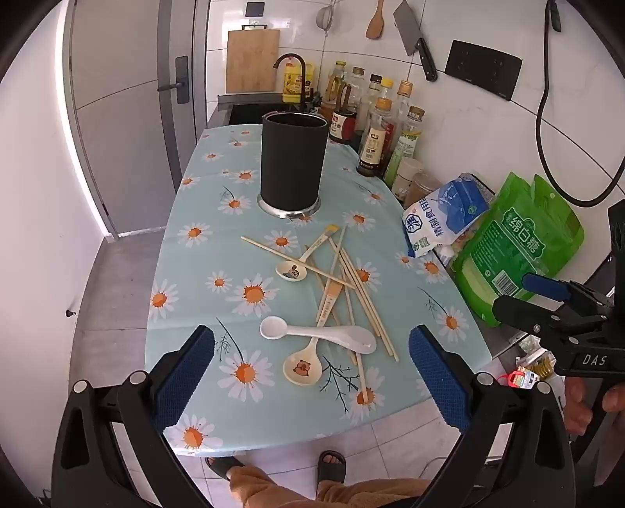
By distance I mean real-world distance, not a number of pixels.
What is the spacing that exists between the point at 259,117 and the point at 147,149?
0.71 m

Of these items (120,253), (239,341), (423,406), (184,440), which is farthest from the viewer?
(120,253)

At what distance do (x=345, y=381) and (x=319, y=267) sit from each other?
0.545 ft

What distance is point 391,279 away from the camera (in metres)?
0.35

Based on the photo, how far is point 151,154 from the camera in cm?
108.9

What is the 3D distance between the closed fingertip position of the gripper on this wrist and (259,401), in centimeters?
15.4

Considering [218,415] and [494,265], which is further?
[494,265]

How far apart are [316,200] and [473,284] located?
12.41 inches

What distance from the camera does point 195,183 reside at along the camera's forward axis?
0.46m

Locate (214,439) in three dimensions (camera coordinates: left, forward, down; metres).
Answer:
(0.102, 0.180, 0.181)

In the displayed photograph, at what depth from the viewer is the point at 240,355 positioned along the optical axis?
249 mm

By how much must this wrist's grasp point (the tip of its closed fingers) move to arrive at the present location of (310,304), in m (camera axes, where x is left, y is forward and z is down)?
(0.005, 0.177, 0.021)

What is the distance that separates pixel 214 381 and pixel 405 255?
343 millimetres

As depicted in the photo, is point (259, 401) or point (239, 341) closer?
point (259, 401)

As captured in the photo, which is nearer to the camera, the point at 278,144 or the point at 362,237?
the point at 278,144

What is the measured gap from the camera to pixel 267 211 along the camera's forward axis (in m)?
0.42

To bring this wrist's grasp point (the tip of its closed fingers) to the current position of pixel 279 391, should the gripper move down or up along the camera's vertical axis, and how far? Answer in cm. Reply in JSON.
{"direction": "down", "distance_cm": 10.4}

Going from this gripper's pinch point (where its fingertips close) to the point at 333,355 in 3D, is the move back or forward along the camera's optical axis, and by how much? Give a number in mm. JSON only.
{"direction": "forward", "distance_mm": 135}

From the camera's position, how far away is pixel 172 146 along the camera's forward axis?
1.11 m

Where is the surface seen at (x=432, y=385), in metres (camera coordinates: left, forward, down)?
(-0.050, 0.083, 0.052)

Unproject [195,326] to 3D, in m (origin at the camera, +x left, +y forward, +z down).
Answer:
(0.145, 0.262, 0.079)

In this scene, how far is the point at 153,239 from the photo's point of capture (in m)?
1.48

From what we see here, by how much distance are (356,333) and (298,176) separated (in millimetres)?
250

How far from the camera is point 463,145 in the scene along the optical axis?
1.181 ft

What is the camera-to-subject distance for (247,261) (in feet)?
1.12

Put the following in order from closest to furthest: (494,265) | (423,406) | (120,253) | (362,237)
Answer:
1. (494,265)
2. (362,237)
3. (423,406)
4. (120,253)

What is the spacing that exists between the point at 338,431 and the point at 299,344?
11.1cm
